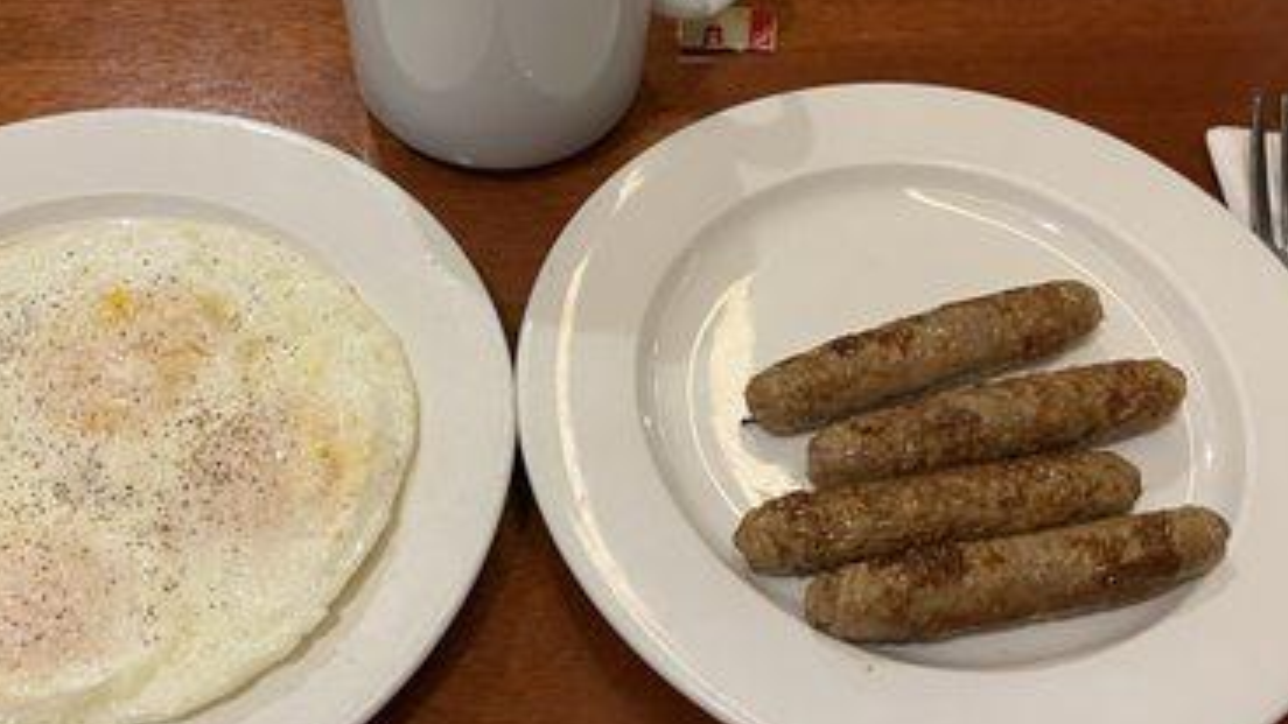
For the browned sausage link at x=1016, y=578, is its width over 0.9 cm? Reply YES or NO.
YES

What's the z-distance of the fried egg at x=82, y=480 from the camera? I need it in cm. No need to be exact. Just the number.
47

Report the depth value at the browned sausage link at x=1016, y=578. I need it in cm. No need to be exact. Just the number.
45

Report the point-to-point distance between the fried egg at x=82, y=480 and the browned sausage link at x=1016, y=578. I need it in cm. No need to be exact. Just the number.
22

